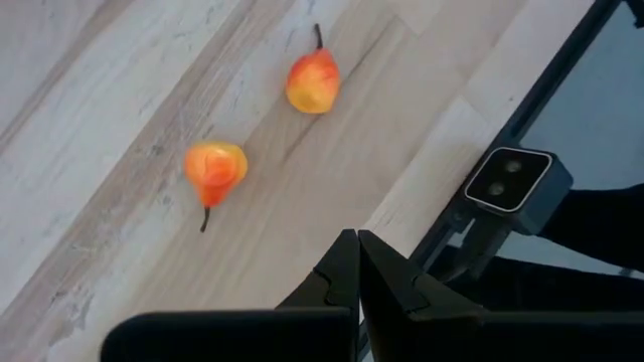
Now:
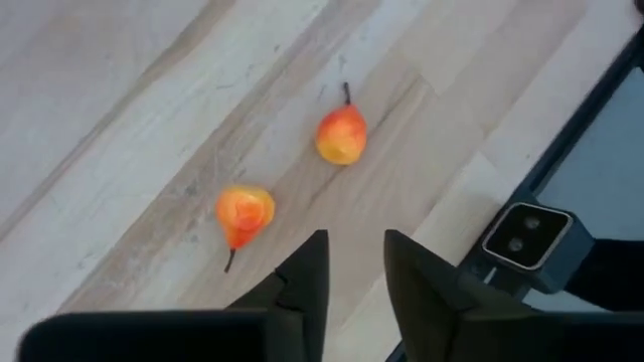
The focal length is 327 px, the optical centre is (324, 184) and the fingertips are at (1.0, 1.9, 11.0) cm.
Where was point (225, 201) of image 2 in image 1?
[193, 158]
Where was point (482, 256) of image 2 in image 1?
[464, 203]
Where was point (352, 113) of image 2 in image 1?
[324, 57]
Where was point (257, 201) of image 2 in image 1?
[227, 156]
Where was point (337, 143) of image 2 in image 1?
[309, 91]
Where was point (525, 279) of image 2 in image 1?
[505, 221]
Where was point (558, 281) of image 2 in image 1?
[537, 222]
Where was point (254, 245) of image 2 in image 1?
[230, 203]
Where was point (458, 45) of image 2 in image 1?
out of view
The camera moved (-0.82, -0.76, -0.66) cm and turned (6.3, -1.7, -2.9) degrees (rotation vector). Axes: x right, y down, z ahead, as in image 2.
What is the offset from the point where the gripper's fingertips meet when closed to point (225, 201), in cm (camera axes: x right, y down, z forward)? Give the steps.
Same point in image 1: (193, 158)
Lens distortion: small
With the camera's turn undone = (193, 158) rotated by (-6.3, 1.7, 2.9) degrees = (205, 188)
Disparity in x = 205 - 225 = -20 px
Pixels from centre = 205 - 324 = -119 px
Depth = (focal length * move right - pixels from centre * move ahead) / disparity = (327 * (-0.82) - (-119) * (-0.66)) / (-20) = (-268.14 - 78.54) / (-20) = -346.68 / (-20) = 17.3 cm
Right of the camera = (x - centre x) * depth / focal length = (225 - 324) * 17.3 / 327 = -5.2 cm
Down from the camera = (y - centre y) * depth / focal length = (201 - 184) * 17.3 / 327 = 0.9 cm
From the fingertips = (right, down, depth) - fingertips = (-5.2, 0.9, 17.3) - (1.0, 1.9, 11.0) = (-6.2, -1.0, 6.3) cm
Would the fingertips close on that exact spot? no
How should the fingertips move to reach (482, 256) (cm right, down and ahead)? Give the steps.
Same point in image 1: (464, 203)
Lens distortion: small
With the camera's turn undone = (464, 203) rotated by (-6.3, 1.7, 2.9) degrees = (476, 248)
Disparity in y = 248 - 256 = -8 px, too small to triangulate
Depth ~ 22.5 cm
Right of the camera = (x - centre x) * depth / focal length = (482 - 324) * 22.5 / 327 = 10.9 cm
Down from the camera = (y - centre y) * depth / focal length = (256 - 184) * 22.5 / 327 = 5.0 cm
From the fingertips = (right, down, depth) - fingertips = (10.9, 5.0, 22.5) - (1.0, 1.9, 11.0) = (9.9, 3.1, 11.5) cm
Would the fingertips close on that exact spot? no
